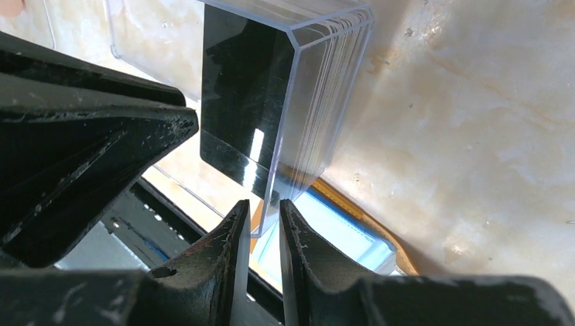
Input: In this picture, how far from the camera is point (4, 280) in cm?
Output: Around 3.2 centimeters.
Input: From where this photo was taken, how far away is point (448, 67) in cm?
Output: Around 13.3 centimeters.
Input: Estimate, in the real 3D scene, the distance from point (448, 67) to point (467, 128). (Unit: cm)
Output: Around 2.6 centimeters.
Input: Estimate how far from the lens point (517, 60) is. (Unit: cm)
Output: Around 11.9 centimeters.
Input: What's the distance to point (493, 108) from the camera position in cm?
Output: Around 13.0 centimeters.
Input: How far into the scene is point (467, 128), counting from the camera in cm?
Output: Around 13.9 centimeters.
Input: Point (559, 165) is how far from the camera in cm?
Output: Around 12.7 centimeters.
